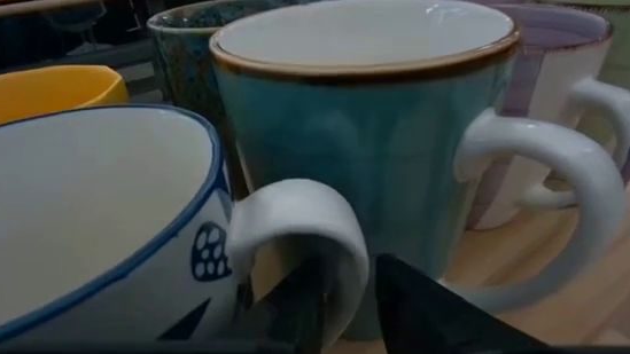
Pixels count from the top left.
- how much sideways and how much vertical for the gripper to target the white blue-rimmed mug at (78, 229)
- Left by 9.9 cm; up by 0.2 cm.
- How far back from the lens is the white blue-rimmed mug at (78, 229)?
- Around 13.5 cm.
